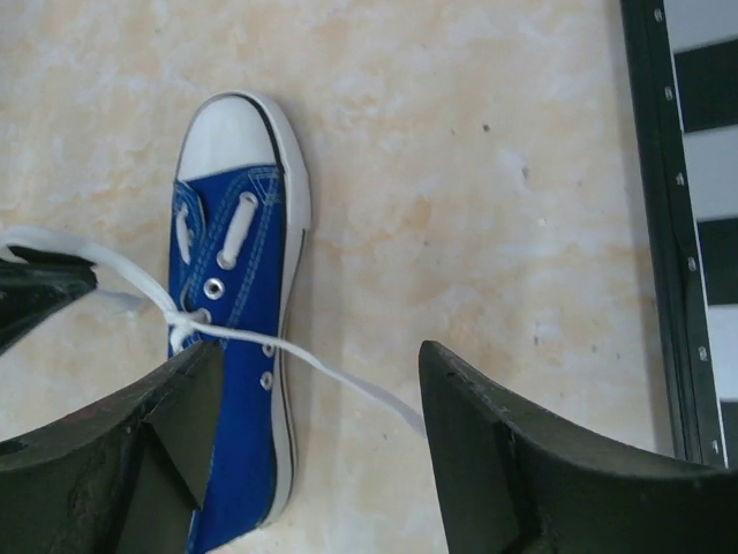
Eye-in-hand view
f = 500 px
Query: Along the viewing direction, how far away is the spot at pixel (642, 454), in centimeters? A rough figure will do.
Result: 7 cm.
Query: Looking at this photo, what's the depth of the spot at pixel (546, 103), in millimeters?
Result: 256 mm.
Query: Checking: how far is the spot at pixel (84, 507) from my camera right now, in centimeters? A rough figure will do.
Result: 6 cm.
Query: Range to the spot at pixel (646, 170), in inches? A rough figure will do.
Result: 9 in.
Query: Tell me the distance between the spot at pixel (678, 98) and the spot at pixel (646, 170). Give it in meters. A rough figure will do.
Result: 0.03 m.
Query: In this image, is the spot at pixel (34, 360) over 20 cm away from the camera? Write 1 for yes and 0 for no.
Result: 1
